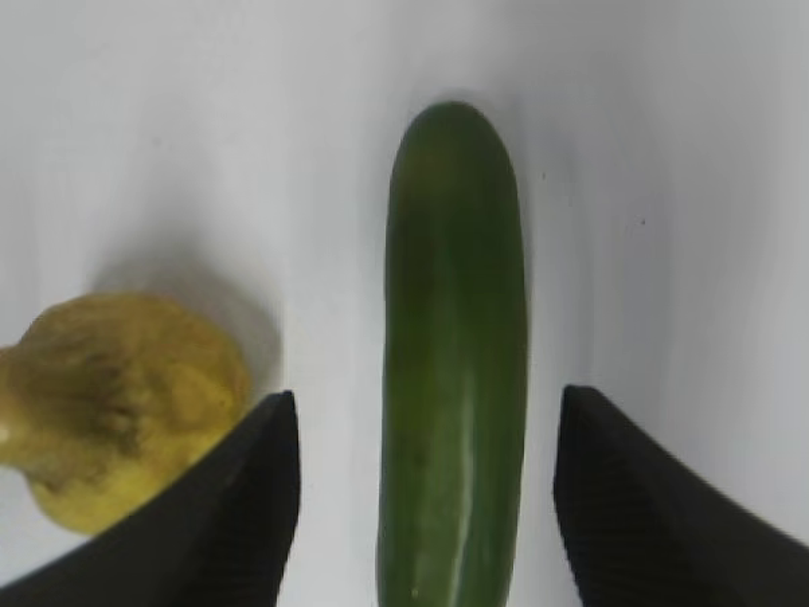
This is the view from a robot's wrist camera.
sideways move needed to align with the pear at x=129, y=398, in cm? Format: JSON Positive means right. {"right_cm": -7.6}
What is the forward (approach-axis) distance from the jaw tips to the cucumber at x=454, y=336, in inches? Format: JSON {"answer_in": 2.4}
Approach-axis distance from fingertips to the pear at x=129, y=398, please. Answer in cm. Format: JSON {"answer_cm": 4.9}
